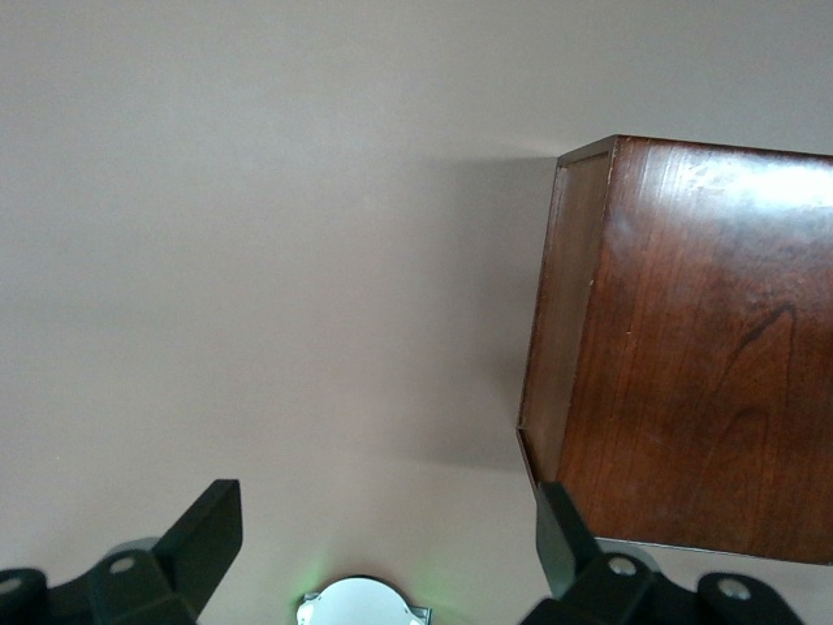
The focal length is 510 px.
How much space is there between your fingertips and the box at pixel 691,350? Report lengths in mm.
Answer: about 338 mm
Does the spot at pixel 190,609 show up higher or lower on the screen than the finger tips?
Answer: lower
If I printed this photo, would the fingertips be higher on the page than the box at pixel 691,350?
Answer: no
